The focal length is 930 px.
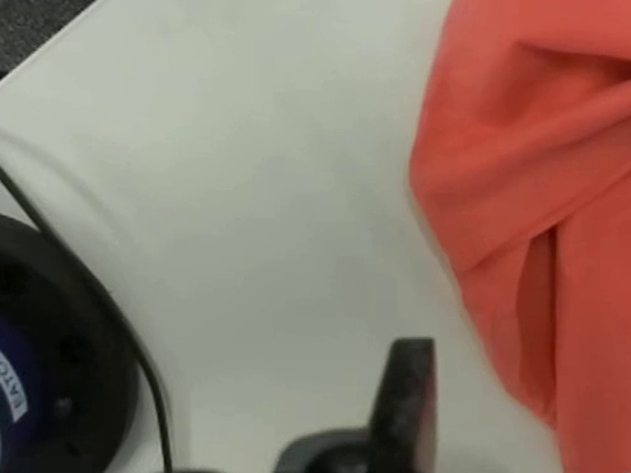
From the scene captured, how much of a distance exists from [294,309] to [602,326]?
5.61 inches

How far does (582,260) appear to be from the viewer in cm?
38.9

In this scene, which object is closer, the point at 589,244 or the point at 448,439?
the point at 589,244

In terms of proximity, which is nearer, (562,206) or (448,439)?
(562,206)

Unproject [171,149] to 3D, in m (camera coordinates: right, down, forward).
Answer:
(-0.061, -0.038, 0.431)

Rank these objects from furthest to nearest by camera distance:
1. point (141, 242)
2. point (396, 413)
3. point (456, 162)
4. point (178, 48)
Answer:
1. point (141, 242)
2. point (178, 48)
3. point (456, 162)
4. point (396, 413)

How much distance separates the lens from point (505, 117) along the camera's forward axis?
1.218 feet

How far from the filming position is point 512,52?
1.150ft

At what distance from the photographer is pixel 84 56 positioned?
424 millimetres

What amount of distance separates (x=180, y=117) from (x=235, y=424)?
0.15 meters

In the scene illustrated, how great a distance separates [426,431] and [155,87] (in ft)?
1.02

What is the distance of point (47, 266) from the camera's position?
0.44m

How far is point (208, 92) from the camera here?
0.42m

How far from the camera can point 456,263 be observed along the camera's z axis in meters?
0.40

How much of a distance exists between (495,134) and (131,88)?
0.16 metres

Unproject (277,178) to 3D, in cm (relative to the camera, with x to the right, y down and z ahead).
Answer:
(-1.5, -2.6, 42.6)

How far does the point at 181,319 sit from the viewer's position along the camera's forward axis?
0.46 meters

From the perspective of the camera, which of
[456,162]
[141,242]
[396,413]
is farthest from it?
[141,242]

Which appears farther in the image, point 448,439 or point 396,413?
point 448,439

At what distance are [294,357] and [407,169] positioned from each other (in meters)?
0.11

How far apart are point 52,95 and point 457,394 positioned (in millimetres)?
224

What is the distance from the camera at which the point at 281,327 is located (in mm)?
448

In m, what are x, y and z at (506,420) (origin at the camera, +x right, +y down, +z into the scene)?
(0.092, 0.089, 0.443)
